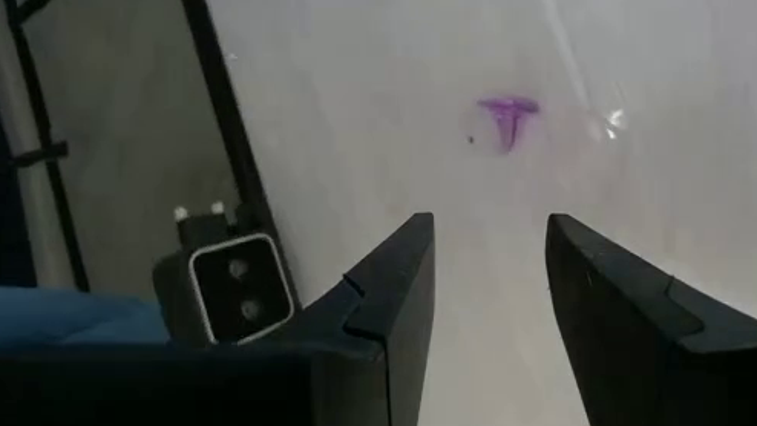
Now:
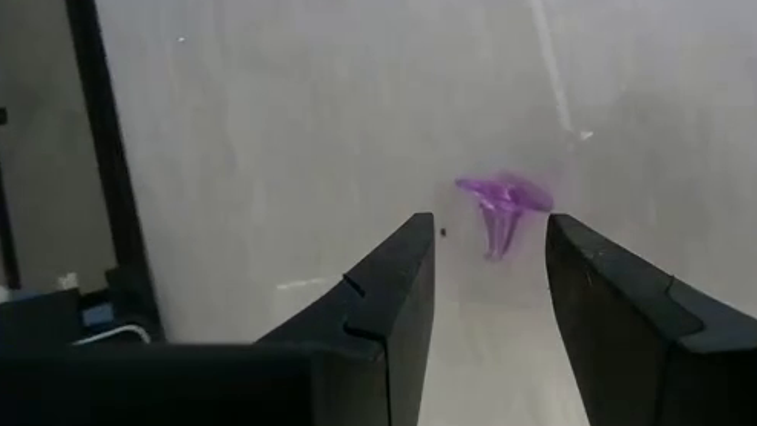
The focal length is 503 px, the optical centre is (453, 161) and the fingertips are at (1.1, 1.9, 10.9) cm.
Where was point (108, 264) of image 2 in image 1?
[235, 201]
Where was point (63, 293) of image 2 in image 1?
[216, 217]
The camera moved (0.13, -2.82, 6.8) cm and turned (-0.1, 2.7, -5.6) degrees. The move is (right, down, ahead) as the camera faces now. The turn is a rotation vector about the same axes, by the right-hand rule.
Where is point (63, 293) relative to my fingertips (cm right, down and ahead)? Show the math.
In image 1: (216, 217)
Lens distortion: small
Corrected for the turn = (216, 217) rotated by (0.1, -2.7, 5.6) degrees = (182, 192)
Disparity in x = 182 - 63 = 119 px
Pixels from centre = 182 - 453 = -271 px
Depth = (focal length * move right - pixels from centre * move ahead) / disparity = (503 * 0.13 - (-271) * 6.8) / 119 = (65.39 - (-1842.8)) / 119 = 1908.19 / 119 = 16.0 cm
Right of the camera = (x - centre x) * depth / focal length = (63 - 453) * 16.0 / 503 = -12.4 cm
Down from the camera = (y - centre y) * depth / focal length = (293 - 161) * 16.0 / 503 = 4.2 cm
From the fingertips = (right, down, depth) - fingertips = (-12.4, 4.2, 16.0) - (1.1, 1.9, 10.9) = (-13.5, 2.3, 5.1) cm
Is that point where the fingertips would close? no
